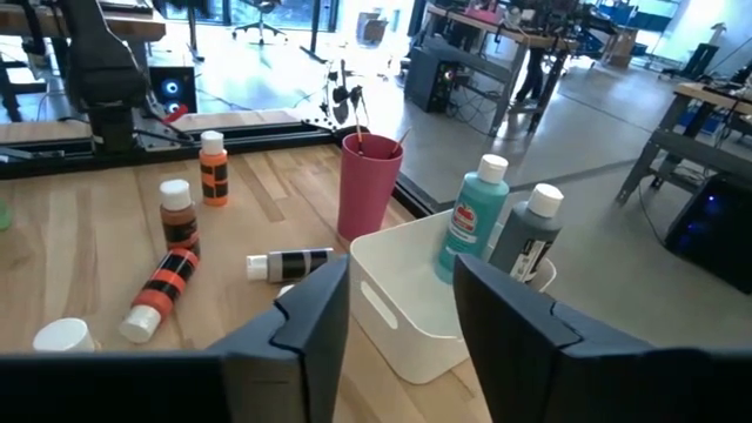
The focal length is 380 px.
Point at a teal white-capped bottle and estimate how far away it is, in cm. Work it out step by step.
Location: (484, 192)
Edge pixels: (453, 212), (493, 226)
Span in the image = sqrt((493 - 453)^2 + (226 - 212)^2) = 42 px
Actual span ≈ 4.6 cm
Distance from the camera = focal length * actual span / span in the image = 380 * 4.6 / 42 = 41.6 cm
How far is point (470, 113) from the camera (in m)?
3.580
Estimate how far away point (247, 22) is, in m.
4.481
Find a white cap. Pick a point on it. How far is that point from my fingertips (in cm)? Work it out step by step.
Where the fingertips would meet: pixel (410, 272), depth ≈ 10.9 cm
White cap: pixel (139, 324), depth ≈ 32.8 cm
Ahead = object depth - fingertip depth = 32.8 - 10.9 = 21.9 cm
Right of the fingertips ≈ -21.4 cm
Down from the fingertips ≈ 8.3 cm
Total distance = sqrt(ahead^2 + right^2 + down^2) = sqrt(21.9^2 + (-21.4)^2 + 8.3^2) = 31.7 cm
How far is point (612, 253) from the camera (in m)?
2.145
